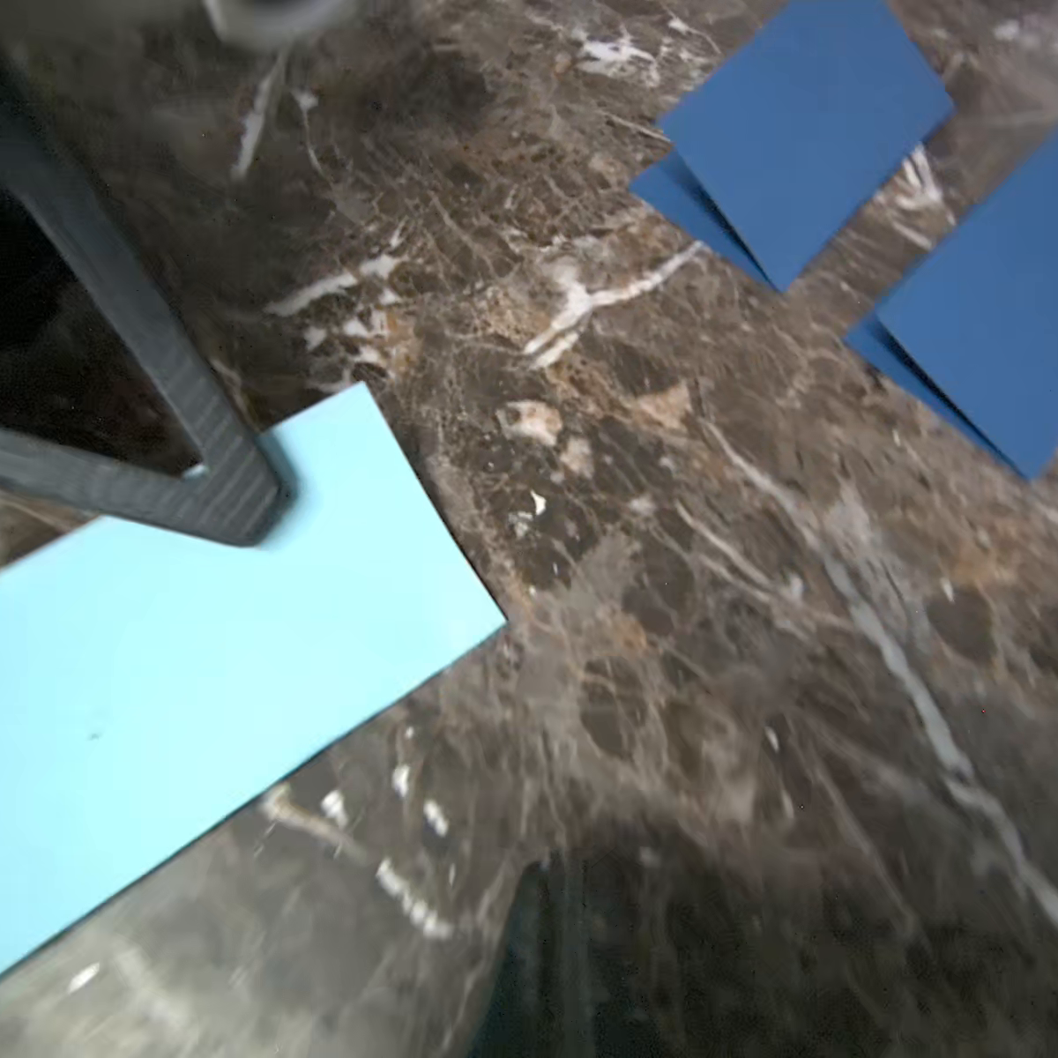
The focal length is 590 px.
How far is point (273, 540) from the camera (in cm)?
12.8
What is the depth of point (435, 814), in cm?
11.6
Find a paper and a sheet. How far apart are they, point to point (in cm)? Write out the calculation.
Paper: pixel (3, 758), depth ≈ 10.8 cm
Sheet: pixel (796, 130), depth ≈ 18.7 cm
Gap across the image ≈ 23.8 cm
Depth gap = 18.7 - 10.8 = 7.9 cm
Straight-line distance = √(gap across the image² + depth gap²) = √(23.8² + 7.9²) = 25.1 cm
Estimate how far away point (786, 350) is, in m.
0.17
